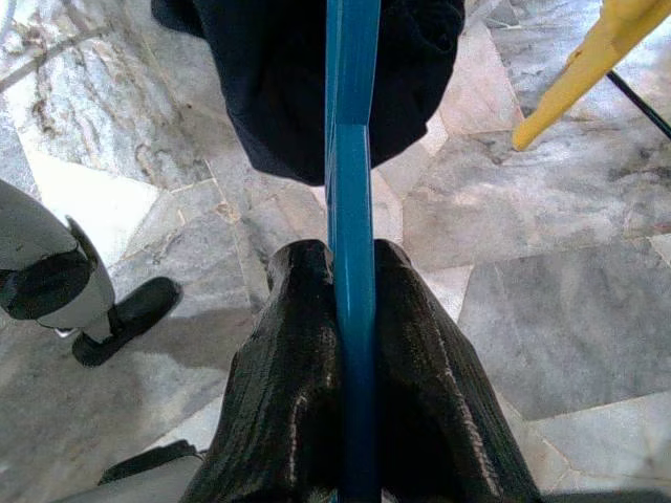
Q: Pick the nearer of point x=230, y=154 and point x=31, y=463.
A: Point x=31, y=463.
Q: Estimate depth: point x=362, y=438.
A: 2.5 inches.
Q: Point x=196, y=286 is how far from point x=474, y=284?
A: 20.6 inches.
Q: So is point x=204, y=368 further from the camera than 10 inches, would you say?
A: Yes.
